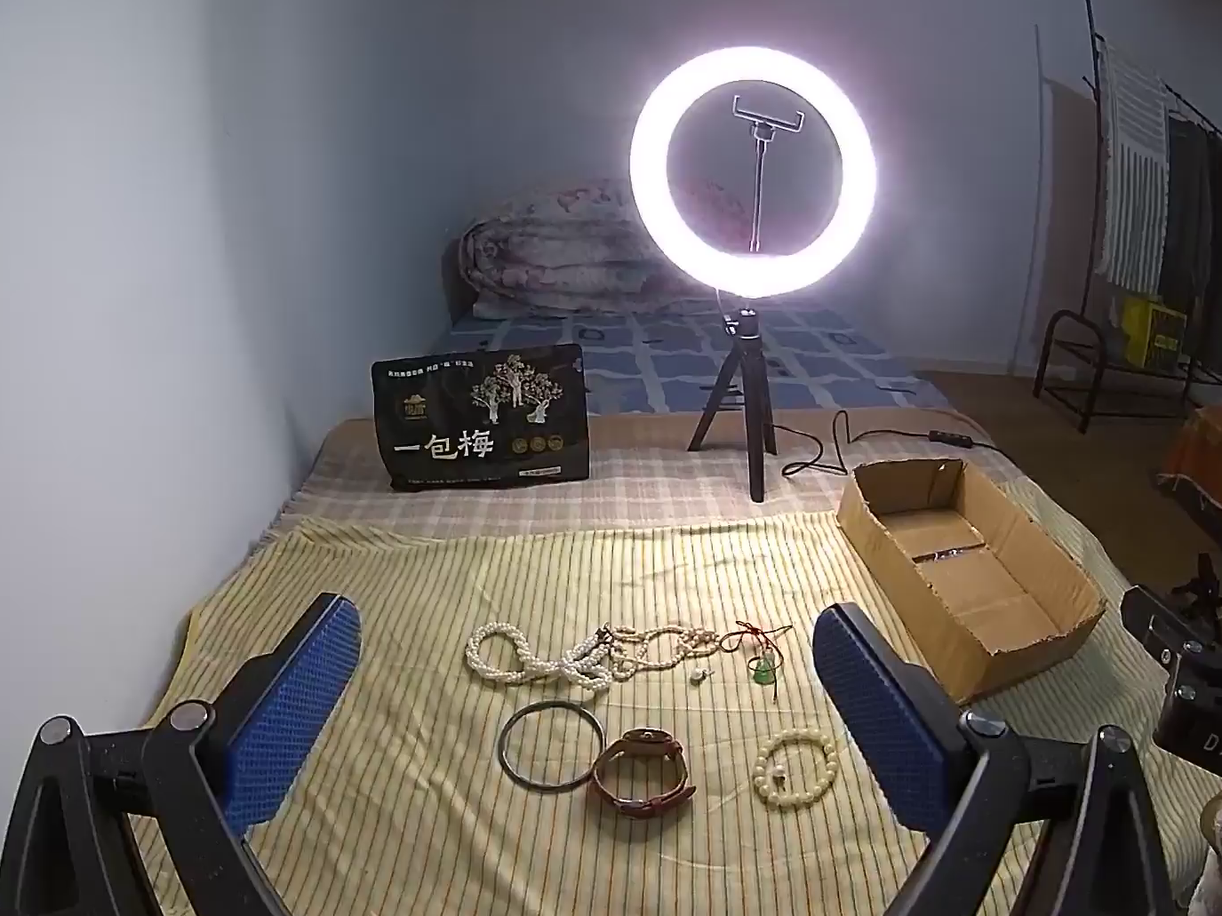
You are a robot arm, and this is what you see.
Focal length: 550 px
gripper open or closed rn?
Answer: The gripper is open.
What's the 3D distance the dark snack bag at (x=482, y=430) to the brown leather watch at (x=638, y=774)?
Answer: 399 millimeters or so.
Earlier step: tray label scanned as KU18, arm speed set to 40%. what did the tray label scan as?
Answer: The tray label scanned as KU18.
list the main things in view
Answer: Ring light, black package, cardboard box, watch, beaded jewelry, dark ring, green pendant, bedding, clothes rack
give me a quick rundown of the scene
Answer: A gripper is held over a bed covered with a yellow striped cloth, with several pieces of jewelry and a watch laid out on it. An open cardboard box is on the right, and a black printed package and a lit ring light on a tripod stand behind. Farther back are folded bedding and a clothes rack.
